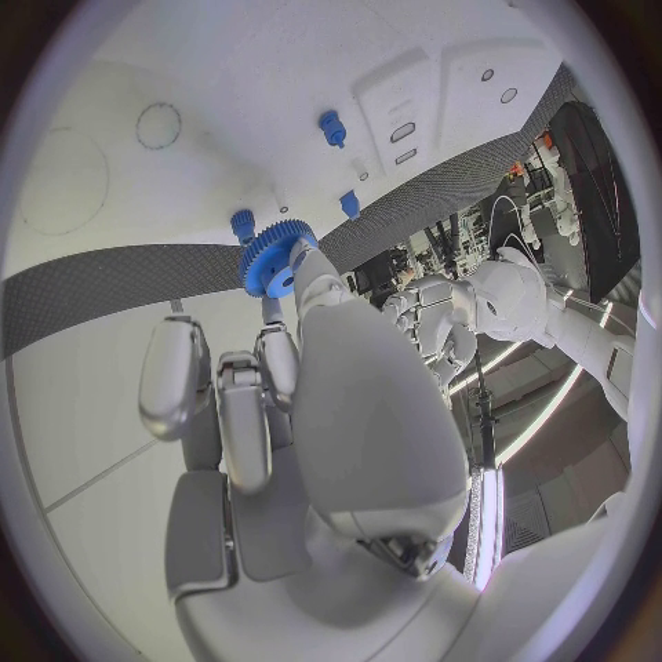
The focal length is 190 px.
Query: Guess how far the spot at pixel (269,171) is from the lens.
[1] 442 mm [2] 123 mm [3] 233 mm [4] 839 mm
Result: 2
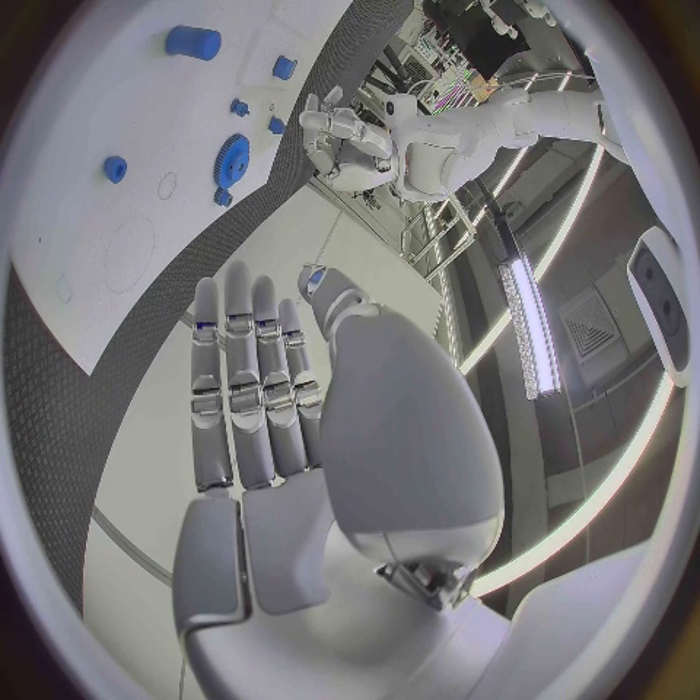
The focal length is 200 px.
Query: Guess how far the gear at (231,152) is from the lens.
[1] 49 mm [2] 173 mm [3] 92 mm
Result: 2
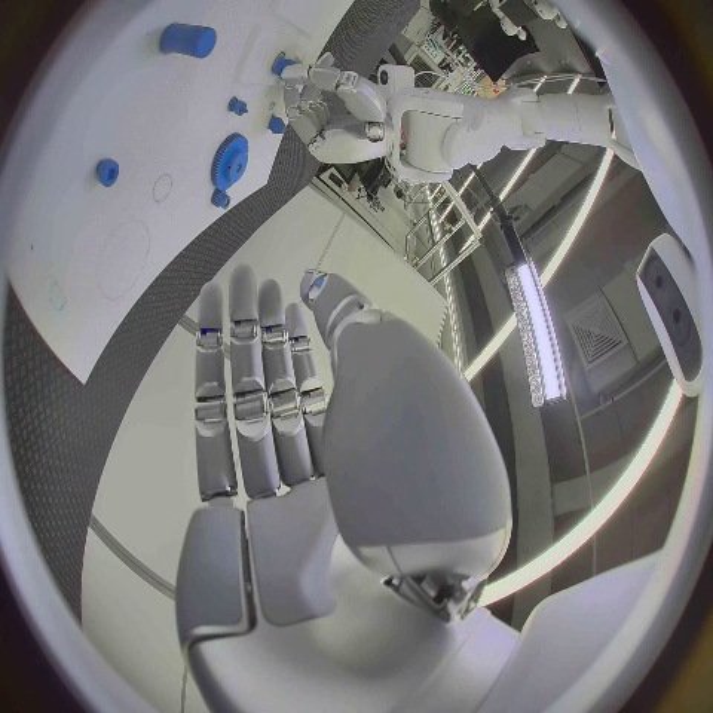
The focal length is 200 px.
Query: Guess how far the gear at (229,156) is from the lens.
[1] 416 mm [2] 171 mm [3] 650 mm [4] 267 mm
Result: 2
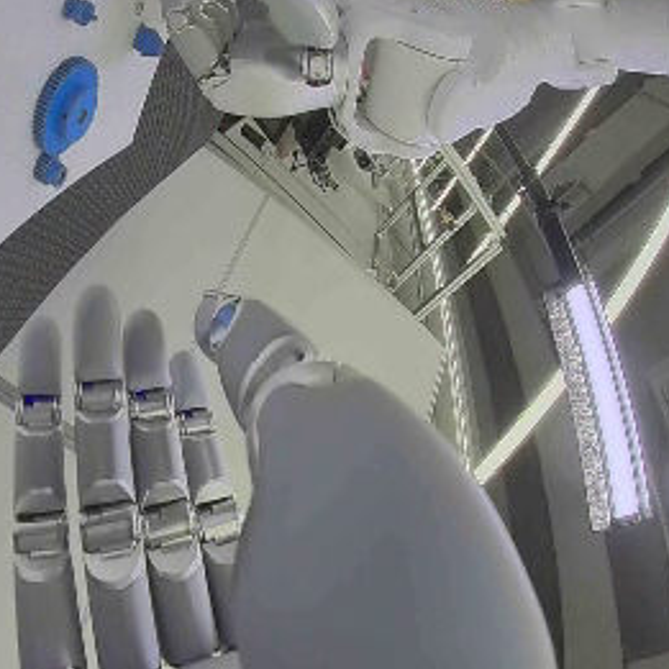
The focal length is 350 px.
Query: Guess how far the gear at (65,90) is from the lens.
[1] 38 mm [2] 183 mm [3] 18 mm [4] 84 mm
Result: 2
